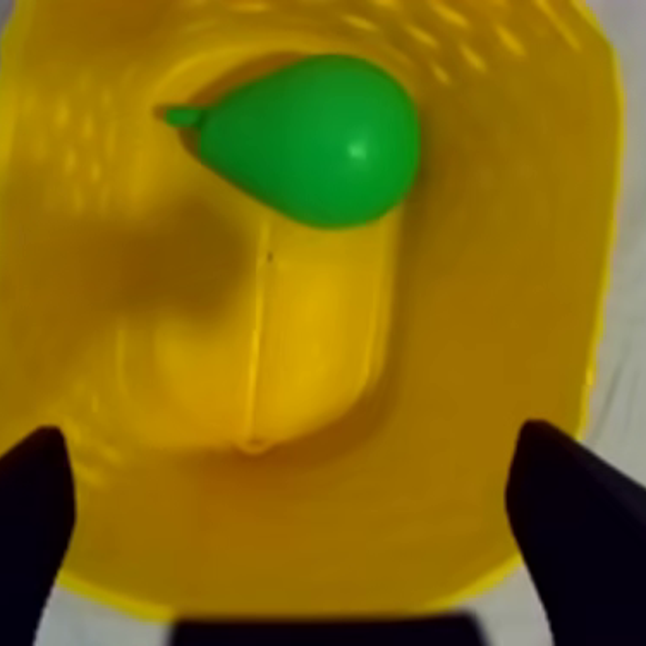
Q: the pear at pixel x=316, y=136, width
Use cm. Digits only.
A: 7.4
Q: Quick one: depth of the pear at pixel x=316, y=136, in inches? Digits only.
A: 8.5
